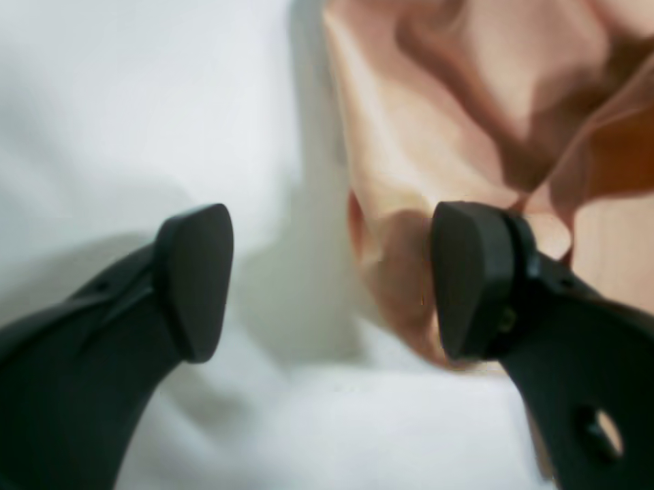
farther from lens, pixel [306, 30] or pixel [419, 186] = pixel [306, 30]
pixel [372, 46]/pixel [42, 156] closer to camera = pixel [372, 46]
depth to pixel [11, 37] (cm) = 16
